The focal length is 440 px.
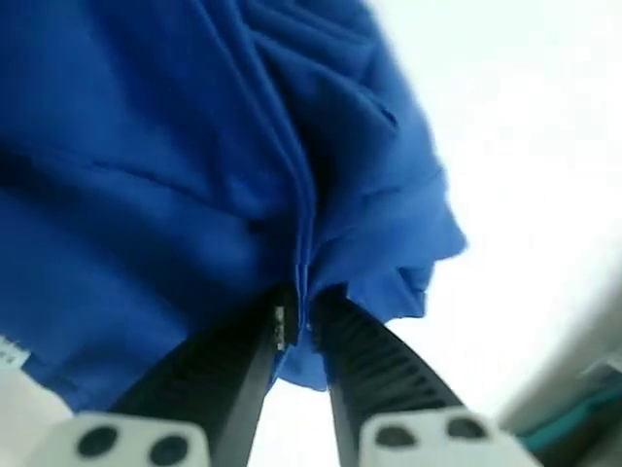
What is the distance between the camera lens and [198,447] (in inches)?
2.78

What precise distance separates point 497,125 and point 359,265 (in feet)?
0.184

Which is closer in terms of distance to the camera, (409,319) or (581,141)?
(581,141)

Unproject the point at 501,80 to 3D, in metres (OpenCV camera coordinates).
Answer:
(0.049, -0.042, 0.120)

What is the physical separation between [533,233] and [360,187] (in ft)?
0.196

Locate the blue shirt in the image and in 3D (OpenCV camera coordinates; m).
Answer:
[176,184], at (-0.042, -0.014, 0.128)

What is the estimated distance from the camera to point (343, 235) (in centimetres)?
13.1

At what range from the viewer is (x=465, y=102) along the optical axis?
0.403 ft

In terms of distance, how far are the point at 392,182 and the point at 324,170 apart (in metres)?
0.020

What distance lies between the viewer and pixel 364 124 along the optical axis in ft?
0.379

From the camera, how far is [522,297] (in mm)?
149

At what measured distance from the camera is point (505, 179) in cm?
13.2

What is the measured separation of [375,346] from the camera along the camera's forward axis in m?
0.102

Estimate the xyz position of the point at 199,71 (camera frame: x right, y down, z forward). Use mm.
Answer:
(-31, -42, 113)

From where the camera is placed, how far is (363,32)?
0.111 metres

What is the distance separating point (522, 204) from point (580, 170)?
1.8 cm

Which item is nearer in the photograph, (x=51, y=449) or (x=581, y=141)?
(x=51, y=449)
